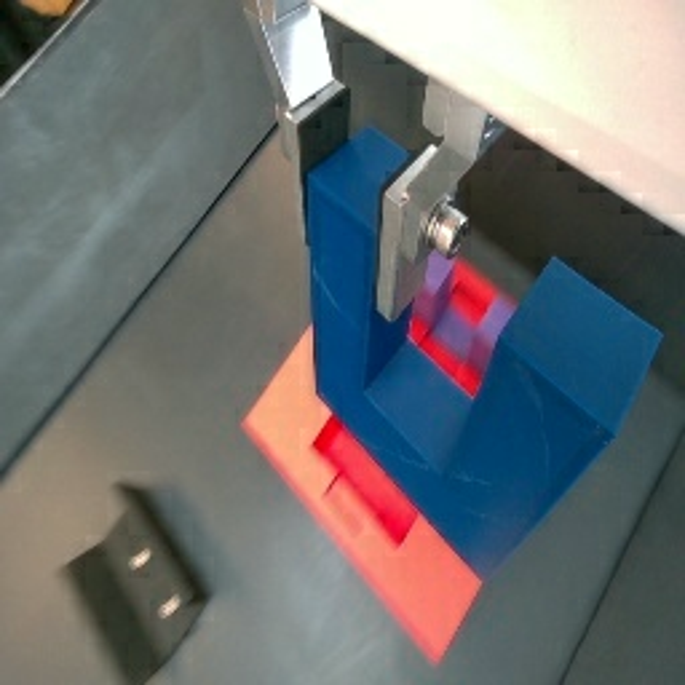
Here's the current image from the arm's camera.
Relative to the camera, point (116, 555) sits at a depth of 43.6 centimetres.
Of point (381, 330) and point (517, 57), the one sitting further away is point (381, 330).
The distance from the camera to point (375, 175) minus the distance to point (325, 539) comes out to -28.5 centimetres.
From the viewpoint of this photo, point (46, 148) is 47.0 centimetres away.
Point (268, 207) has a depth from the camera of 53.9 centimetres.
